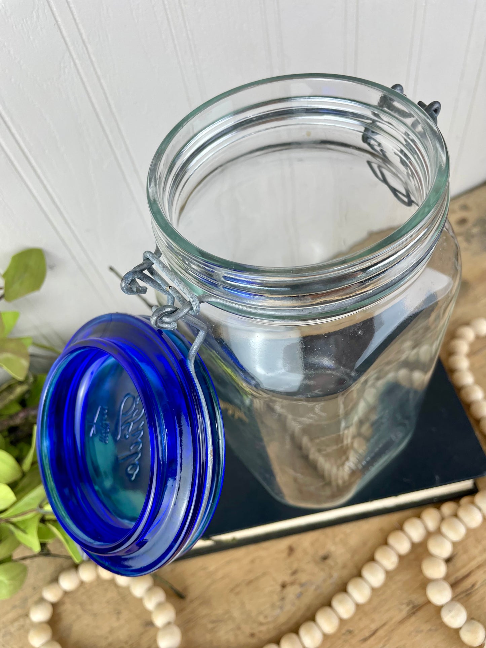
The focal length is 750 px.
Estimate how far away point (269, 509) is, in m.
0.369
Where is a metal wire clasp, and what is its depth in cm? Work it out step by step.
Location: (172, 294)
Opposite edges: (141, 263), (201, 343)
Size in pixels = sqrt((201 - 141)^2 + (343 - 263)^2) = 100 px
True size: about 3.6 cm
Distance = focal length * true size / size in pixels = 750 * 3.6 / 100 = 27.0 cm
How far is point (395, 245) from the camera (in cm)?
24.2
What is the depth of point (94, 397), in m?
0.355
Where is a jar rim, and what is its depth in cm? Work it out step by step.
Location: (326, 265)
Opposite edges: (150, 208), (448, 172)
Size in pixels = sqrt((448 - 150)^2 + (208 - 172)^2) = 300 px
True size: about 9.9 cm
Distance = focal length * true size / size in pixels = 750 * 9.9 / 300 = 24.8 cm
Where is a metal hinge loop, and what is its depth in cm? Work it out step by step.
Location: (426, 107)
Opposite edges: (392, 85), (438, 114)
Size in pixels = sqrt((438 - 392)^2 + (114 - 85)^2) = 54 px
True size: about 2.1 cm
Distance = focal length * true size / size in pixels = 750 * 2.1 / 54 = 29.2 cm
